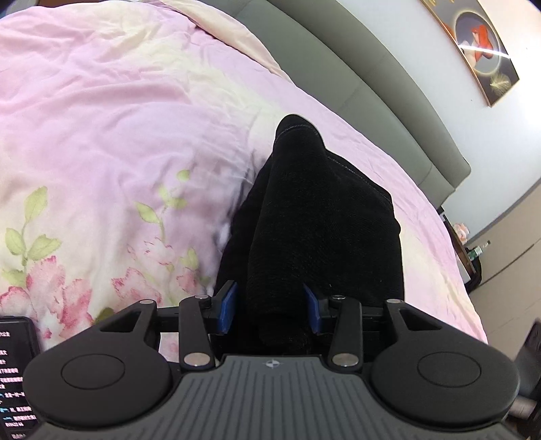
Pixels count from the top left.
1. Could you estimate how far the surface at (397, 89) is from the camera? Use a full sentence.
Along the camera's viewing axis, the surface at (397, 89) is 98.5 cm out.
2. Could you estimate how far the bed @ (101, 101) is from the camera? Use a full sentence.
Along the camera's viewing axis, the bed @ (101, 101) is 19.8 cm out.
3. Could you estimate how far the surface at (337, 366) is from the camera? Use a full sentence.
Along the camera's viewing axis, the surface at (337, 366) is 6.1 cm out.
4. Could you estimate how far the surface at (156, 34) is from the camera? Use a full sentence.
Along the camera's viewing axis, the surface at (156, 34) is 36.7 cm out.
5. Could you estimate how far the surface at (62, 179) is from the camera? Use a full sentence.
Along the camera's viewing axis, the surface at (62, 179) is 13.8 cm out.
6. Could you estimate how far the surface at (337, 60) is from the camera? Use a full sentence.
Along the camera's viewing axis, the surface at (337, 60) is 92.3 cm out.
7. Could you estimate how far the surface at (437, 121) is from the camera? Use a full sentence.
The distance from the camera to the surface at (437, 121) comes out to 105.4 cm.
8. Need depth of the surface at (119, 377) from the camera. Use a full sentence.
The surface at (119, 377) lies at roughly 5.0 cm from the camera.
